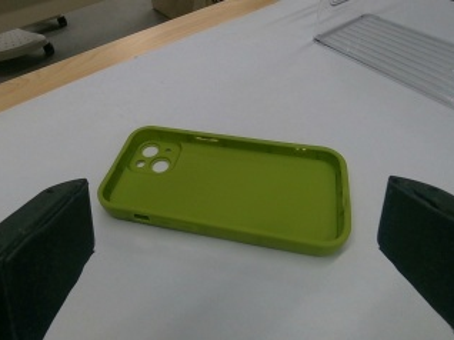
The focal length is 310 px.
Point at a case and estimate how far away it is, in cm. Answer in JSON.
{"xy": [227, 187], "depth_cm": 20.7}
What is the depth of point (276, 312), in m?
0.155
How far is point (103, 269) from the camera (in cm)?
17.8
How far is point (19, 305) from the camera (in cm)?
5.9
